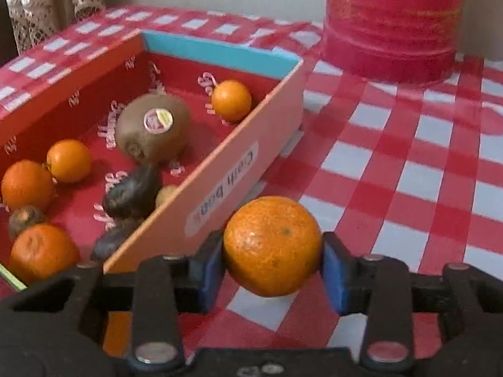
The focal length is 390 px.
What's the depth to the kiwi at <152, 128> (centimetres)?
~25.5 cm
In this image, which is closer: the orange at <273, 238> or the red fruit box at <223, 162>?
the orange
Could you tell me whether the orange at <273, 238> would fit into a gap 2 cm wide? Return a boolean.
false
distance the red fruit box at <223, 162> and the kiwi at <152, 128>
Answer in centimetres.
~7.4 cm
